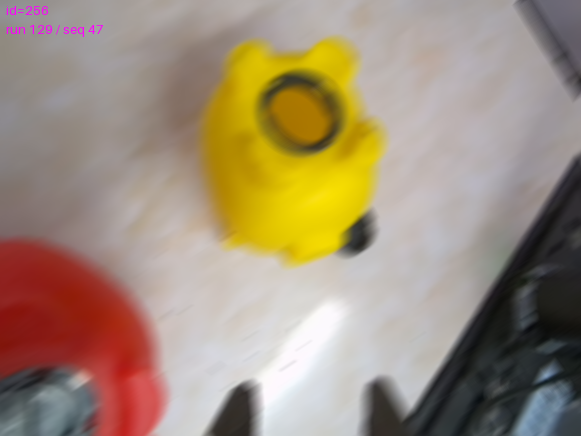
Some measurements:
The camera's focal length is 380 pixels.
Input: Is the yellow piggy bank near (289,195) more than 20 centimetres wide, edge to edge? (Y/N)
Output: N.
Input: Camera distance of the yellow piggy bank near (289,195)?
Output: I'd estimate 19.4 centimetres.
